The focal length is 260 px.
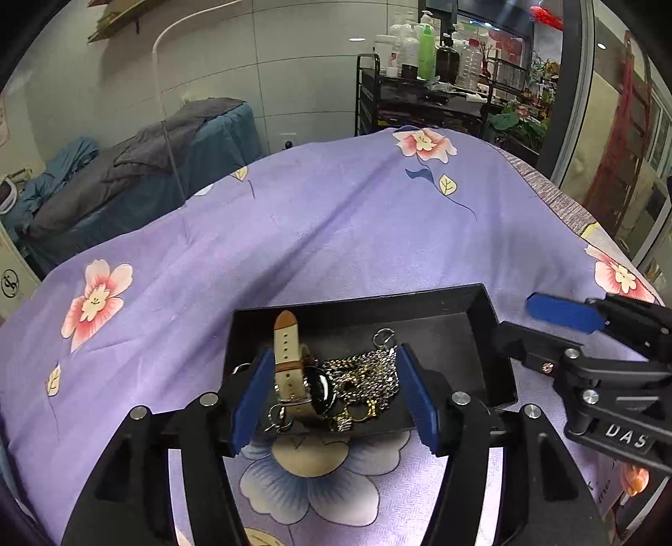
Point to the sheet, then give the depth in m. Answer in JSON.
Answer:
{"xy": [336, 235], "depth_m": 0.281}

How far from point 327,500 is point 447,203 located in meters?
0.34

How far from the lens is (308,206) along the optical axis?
0.949 ft

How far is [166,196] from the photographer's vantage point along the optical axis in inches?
25.88

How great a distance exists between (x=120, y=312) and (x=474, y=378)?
14.32 inches

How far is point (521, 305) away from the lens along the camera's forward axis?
19.9 cm

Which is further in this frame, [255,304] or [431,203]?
[431,203]

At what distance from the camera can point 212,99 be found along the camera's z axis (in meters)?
0.80

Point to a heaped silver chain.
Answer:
(372,370)

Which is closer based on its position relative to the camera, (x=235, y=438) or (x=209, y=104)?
(x=235, y=438)

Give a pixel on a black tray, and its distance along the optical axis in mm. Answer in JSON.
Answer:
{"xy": [357, 303], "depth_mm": 186}

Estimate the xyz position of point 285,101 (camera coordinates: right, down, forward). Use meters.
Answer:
(-0.246, -0.883, 1.011)

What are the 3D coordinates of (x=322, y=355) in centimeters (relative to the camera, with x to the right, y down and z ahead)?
(-1.1, 5.9, 20.3)

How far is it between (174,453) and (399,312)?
23.2 centimetres

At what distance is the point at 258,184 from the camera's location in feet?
1.18

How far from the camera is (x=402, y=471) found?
0.462 feet

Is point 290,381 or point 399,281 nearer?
point 290,381

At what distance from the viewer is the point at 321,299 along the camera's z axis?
23.4 centimetres

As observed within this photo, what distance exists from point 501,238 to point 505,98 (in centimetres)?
436.8

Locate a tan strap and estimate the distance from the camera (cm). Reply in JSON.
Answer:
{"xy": [287, 349], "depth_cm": 15.4}

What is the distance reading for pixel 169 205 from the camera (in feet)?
2.25
